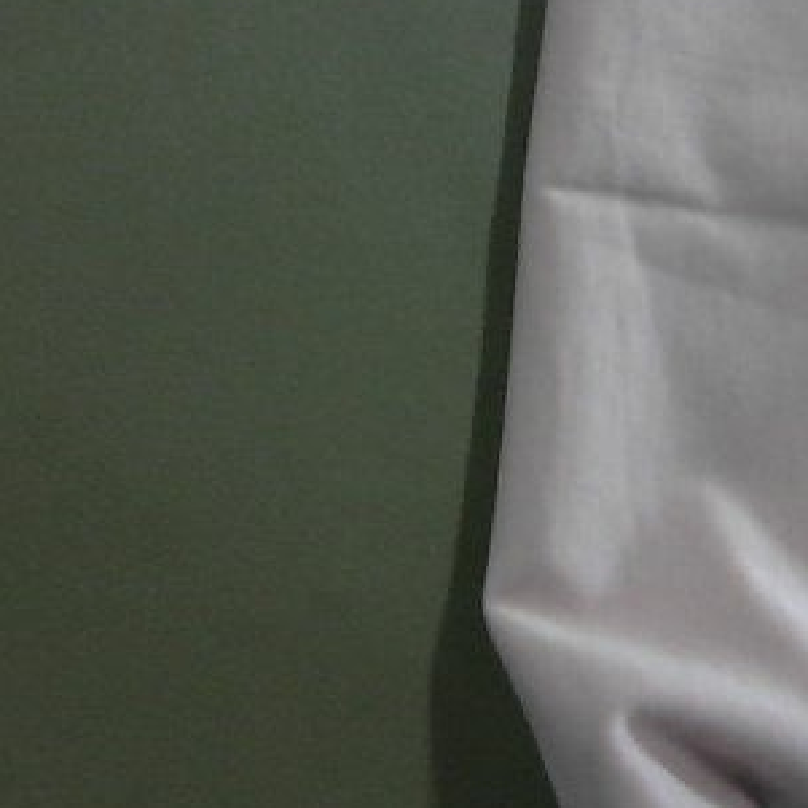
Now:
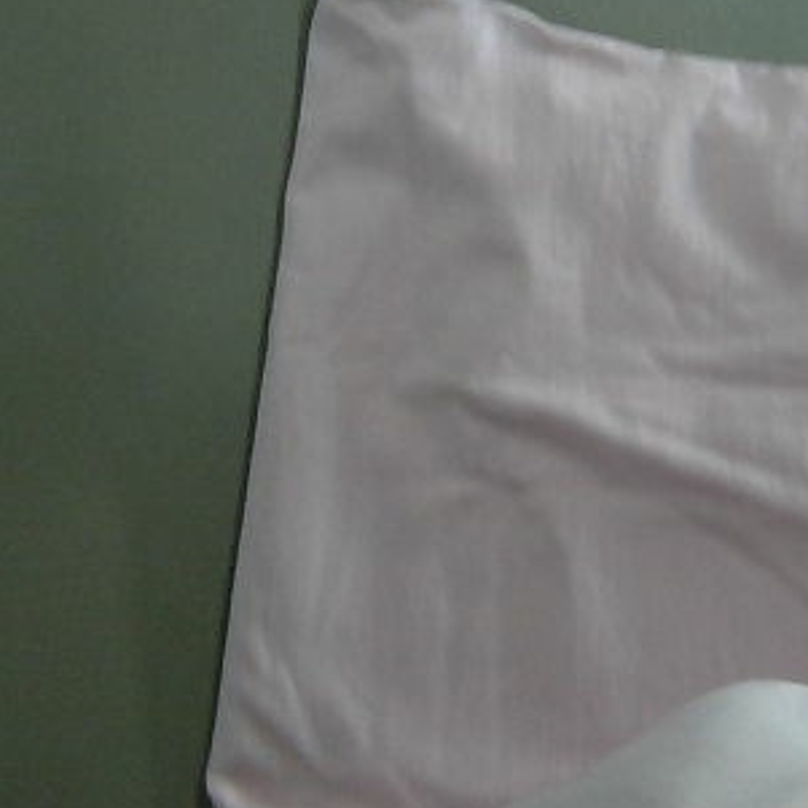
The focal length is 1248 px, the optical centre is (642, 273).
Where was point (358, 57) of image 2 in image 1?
out of view
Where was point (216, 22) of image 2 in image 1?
out of view
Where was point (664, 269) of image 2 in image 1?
out of view
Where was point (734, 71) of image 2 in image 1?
out of view
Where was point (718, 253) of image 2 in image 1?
out of view
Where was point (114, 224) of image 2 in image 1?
out of view
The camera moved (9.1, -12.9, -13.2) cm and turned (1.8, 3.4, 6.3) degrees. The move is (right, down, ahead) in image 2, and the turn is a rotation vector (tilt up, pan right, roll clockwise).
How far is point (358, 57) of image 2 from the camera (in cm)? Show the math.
Same point in image 1: out of view, so can't triangulate
Estimated depth ~ 34.6 cm
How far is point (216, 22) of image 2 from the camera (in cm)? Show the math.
Same point in image 1: out of view, so can't triangulate
Estimated depth ~ 33.9 cm
